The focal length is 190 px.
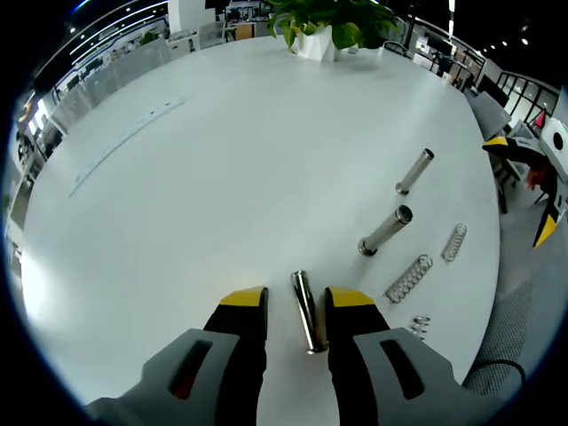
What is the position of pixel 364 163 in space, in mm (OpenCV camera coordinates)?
(80, -48, 194)

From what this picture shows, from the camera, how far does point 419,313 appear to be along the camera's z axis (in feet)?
0.368

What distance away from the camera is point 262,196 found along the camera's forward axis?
163 millimetres

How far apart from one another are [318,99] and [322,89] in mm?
54

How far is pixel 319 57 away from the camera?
16.26 inches

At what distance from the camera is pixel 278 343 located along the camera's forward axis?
0.338 feet

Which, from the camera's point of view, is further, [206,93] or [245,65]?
[245,65]

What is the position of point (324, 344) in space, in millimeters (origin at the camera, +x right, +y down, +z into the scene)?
(22, 93, 101)

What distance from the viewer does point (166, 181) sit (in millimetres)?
167

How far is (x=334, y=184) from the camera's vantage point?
0.176 meters

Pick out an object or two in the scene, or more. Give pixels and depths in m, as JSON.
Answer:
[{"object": "pin", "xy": [306, 311], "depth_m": 0.111}]

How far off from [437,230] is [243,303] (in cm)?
19.5

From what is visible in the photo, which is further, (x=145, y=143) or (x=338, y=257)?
(x=145, y=143)

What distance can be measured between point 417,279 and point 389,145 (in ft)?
0.573

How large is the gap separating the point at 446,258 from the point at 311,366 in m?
0.155

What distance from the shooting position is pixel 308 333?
10.3 centimetres

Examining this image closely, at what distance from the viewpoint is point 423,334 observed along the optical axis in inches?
4.00

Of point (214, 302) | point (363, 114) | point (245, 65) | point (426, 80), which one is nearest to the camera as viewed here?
point (214, 302)
